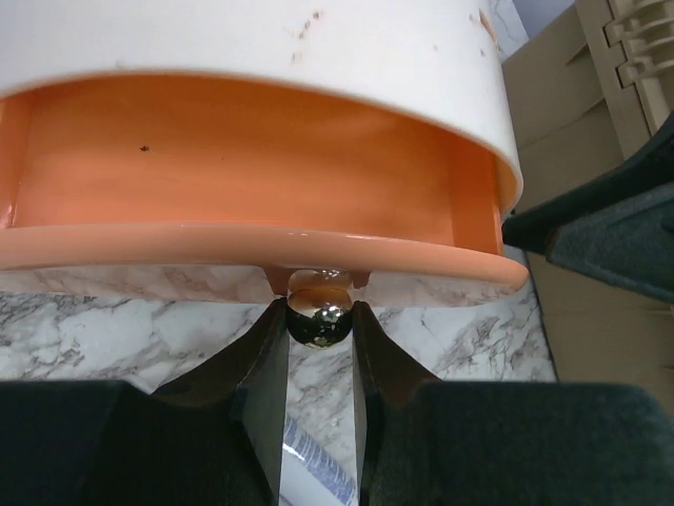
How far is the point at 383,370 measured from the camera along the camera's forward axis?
8.5 centimetres

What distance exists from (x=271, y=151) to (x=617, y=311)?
40.5 cm

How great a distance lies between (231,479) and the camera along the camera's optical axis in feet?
0.220

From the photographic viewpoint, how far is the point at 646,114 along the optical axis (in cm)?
34.8

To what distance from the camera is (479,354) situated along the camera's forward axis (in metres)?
0.447

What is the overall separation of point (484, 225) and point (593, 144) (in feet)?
0.985

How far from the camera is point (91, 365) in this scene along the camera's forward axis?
0.279m

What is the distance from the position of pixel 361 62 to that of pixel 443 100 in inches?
1.11

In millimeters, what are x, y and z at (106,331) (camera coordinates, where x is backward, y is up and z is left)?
(-287, -51, 164)

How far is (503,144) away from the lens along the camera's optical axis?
137 mm

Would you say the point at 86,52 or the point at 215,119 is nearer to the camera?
the point at 86,52

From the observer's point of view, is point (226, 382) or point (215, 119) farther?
point (215, 119)

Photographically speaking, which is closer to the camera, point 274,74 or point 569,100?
point 274,74

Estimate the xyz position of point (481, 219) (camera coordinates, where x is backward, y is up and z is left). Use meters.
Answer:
(-0.195, 0.018, -0.067)

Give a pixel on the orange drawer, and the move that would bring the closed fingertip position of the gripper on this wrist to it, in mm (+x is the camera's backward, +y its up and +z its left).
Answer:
[264,248], offset (57, 21, 10)

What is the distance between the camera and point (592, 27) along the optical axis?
372mm

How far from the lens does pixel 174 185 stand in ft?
0.496

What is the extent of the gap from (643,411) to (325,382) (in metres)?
0.340
